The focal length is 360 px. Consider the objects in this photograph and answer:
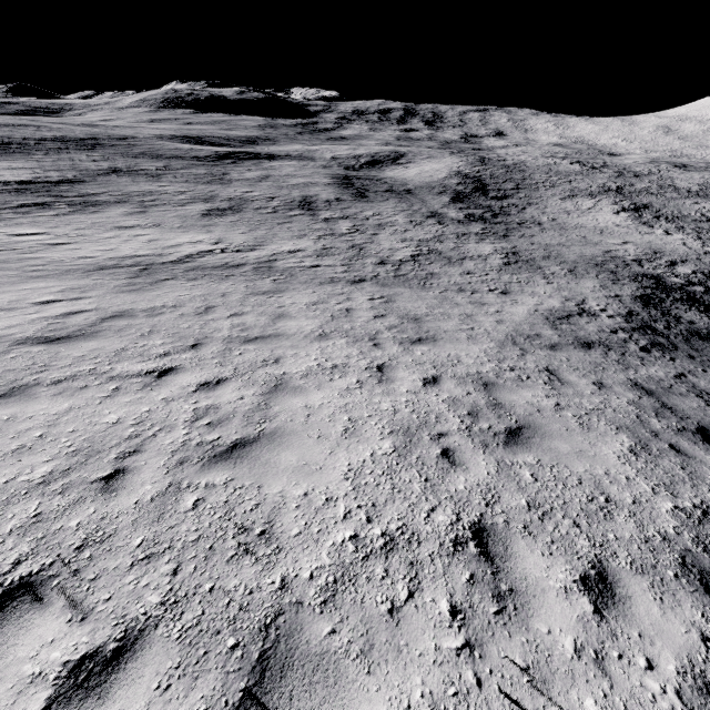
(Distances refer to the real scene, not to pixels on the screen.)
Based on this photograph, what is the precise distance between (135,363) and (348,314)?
578 centimetres

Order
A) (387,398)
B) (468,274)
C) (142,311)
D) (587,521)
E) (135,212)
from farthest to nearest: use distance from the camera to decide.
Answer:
(135,212) > (468,274) > (142,311) > (387,398) > (587,521)

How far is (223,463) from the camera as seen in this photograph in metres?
4.39

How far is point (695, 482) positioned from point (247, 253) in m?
17.7

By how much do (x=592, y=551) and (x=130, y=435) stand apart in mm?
5661

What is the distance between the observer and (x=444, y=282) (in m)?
16.2

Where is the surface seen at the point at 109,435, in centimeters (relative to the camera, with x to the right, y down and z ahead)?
(-329, 108, 475)

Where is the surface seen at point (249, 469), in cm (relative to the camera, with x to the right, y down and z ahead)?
(-129, 139, 431)

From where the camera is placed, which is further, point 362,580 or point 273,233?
point 273,233

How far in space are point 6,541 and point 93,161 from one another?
51506mm

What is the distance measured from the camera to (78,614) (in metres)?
2.75

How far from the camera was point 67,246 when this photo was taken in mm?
16516

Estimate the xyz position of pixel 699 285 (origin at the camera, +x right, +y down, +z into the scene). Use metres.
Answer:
(21.44, -4.32, 22.09)

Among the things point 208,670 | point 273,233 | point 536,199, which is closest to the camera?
point 208,670

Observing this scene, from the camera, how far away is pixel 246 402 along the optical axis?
227 inches

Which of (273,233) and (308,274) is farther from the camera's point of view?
(273,233)

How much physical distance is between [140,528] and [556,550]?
415cm

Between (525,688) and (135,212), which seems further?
(135,212)

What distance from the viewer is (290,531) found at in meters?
3.54

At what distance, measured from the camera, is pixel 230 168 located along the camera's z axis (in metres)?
44.8

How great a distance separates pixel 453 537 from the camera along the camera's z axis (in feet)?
11.8

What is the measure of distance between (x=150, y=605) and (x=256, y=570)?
831 mm

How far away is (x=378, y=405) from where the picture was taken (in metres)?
5.94
